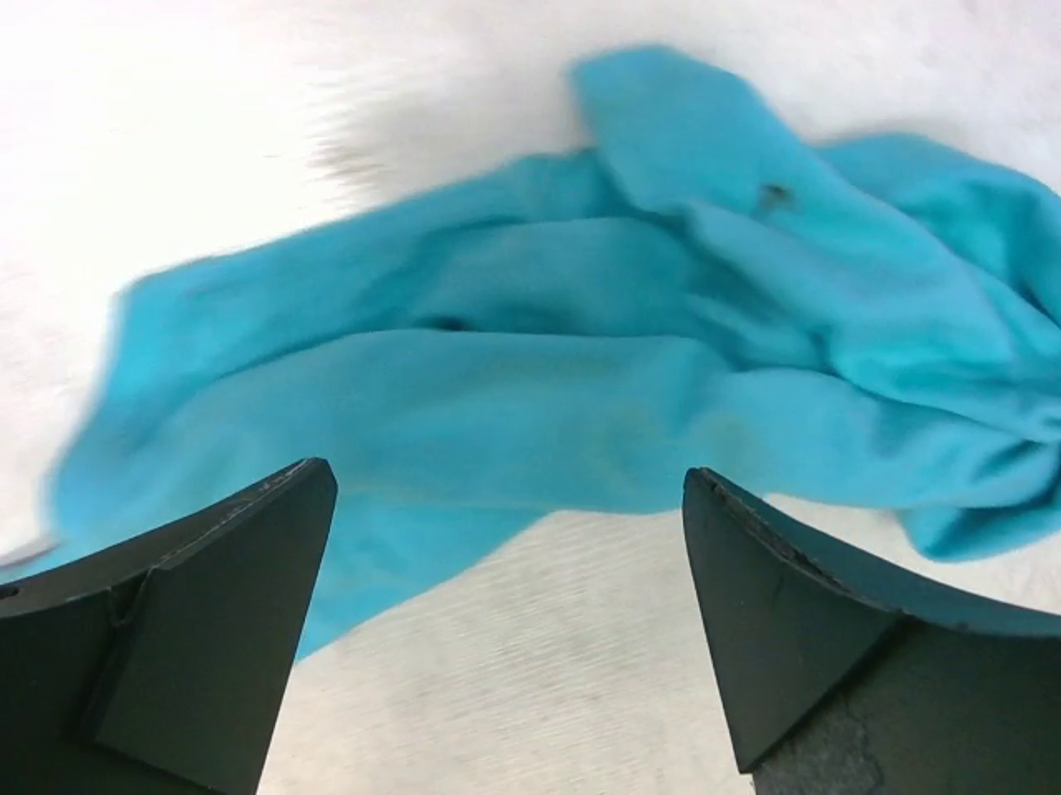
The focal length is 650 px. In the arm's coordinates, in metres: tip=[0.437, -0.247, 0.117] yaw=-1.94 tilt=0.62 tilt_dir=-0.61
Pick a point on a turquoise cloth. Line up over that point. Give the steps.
Turquoise cloth: pixel (509, 346)
Going straight down, the gripper lands at: (481, 403)
Gap right in the picture ~ 0.009 m
Gap up in the picture ~ 0.018 m
Picture right, in the arm's axes = (cos(yaw), sin(yaw)) = (cos(-1.94), sin(-1.94)) = (-0.361, -0.933)
Picture up, in the arm's axes = (-sin(yaw), cos(yaw)) = (0.933, -0.361)
Move = gap right * picture right + gap up * picture up = 0.009 * (-0.361, -0.933) + 0.018 * (0.933, -0.361) = (0.014, -0.015) m
New position = tip + move = (0.437, -0.247) + (0.014, -0.015) = (0.451, -0.262) m
Distance to move = sqrt(0.014**2 + (-0.015)**2) = 0.021 m
Lined up before moving (within 0.02 m)? 0.021 >= 0.02, so no
